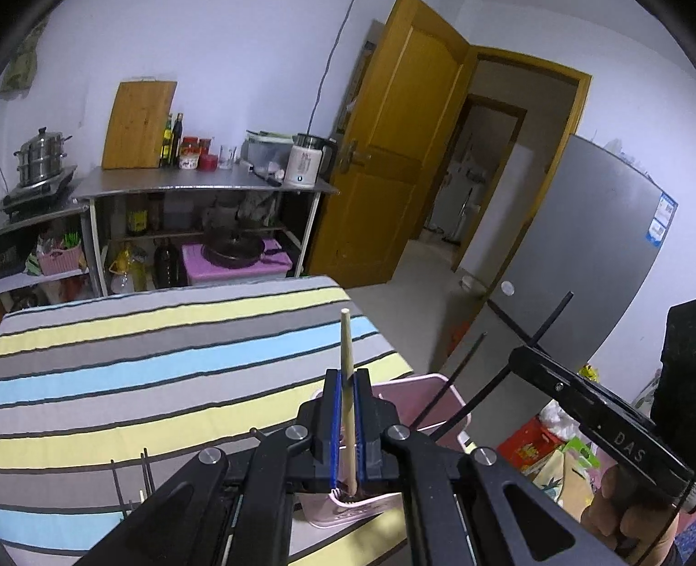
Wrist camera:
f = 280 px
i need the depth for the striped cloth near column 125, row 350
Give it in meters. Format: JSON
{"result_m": 0.306}
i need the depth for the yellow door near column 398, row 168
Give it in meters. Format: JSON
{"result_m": 1.581}
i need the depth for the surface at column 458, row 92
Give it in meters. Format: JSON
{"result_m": 1.437}
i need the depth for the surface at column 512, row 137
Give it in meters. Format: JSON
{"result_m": 2.194}
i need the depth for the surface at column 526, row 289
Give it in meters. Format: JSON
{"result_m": 0.903}
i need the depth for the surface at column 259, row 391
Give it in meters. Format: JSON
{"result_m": 0.344}
